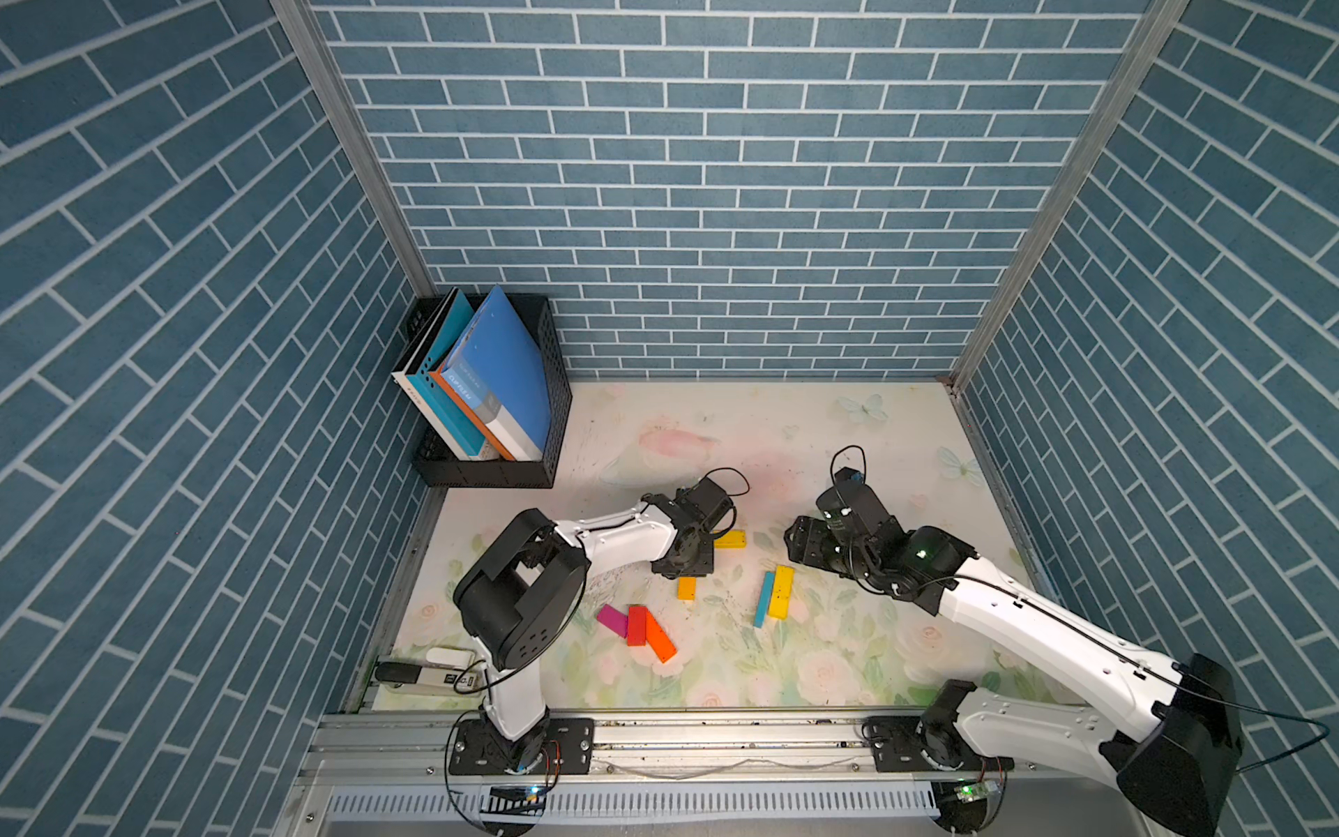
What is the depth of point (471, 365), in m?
0.86
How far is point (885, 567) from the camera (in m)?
0.57
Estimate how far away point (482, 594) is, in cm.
49.8
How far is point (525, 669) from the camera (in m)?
0.56
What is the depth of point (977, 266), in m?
1.04
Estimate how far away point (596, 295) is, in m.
1.09
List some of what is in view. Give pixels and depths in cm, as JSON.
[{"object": "red block", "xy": [637, 628], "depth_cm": 84.3}, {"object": "magenta block", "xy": [607, 616], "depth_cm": 87.2}, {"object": "teal long block", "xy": [766, 590], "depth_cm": 87.8}, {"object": "orange block", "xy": [658, 640], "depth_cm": 85.1}, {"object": "teal book", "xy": [414, 372], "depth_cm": 81.4}, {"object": "blue book", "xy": [500, 366], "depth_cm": 102.3}]
